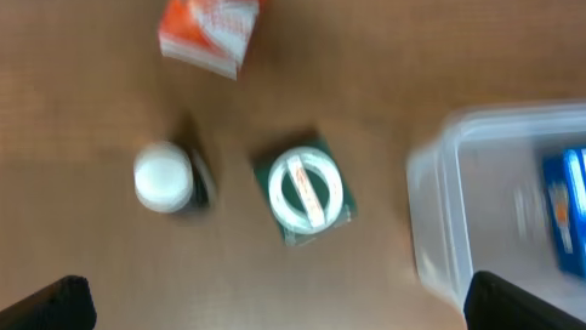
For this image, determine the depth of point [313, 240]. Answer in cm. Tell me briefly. Point [313, 240] lies at roughly 32.4cm from the camera.
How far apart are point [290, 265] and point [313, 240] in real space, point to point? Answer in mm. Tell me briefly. The distance of point [290, 265] from point [313, 240] is about 27mm.
